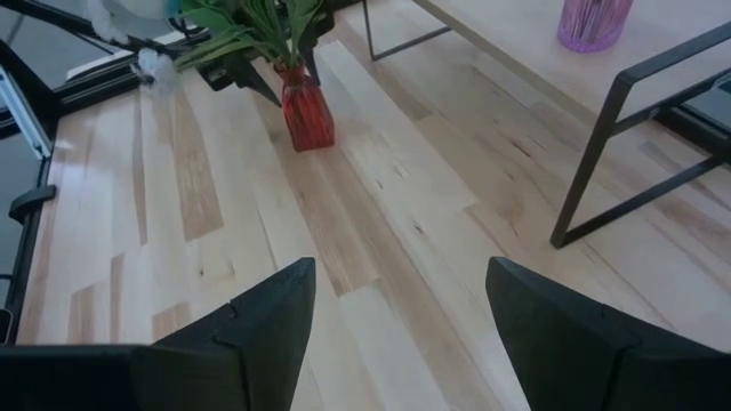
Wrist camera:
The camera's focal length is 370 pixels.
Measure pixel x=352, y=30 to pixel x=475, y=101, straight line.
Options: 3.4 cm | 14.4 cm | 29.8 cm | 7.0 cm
29.8 cm
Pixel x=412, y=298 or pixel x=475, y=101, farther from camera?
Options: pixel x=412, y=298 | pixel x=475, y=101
pixel x=475, y=101
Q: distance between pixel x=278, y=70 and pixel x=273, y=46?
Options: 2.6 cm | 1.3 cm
2.6 cm
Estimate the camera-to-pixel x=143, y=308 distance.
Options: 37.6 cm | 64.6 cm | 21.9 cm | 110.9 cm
37.6 cm
